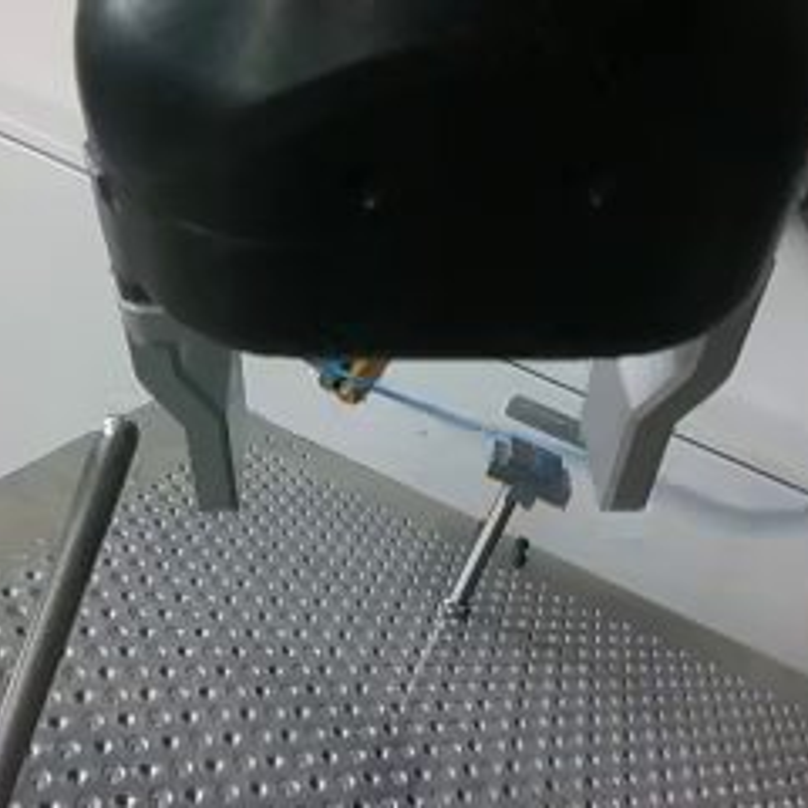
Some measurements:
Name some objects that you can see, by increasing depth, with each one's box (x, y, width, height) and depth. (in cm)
metal post with clamp: [441, 438, 131, 181]; 53.1 cm
metal rod: [444, 485, 71, 134]; 60.6 cm

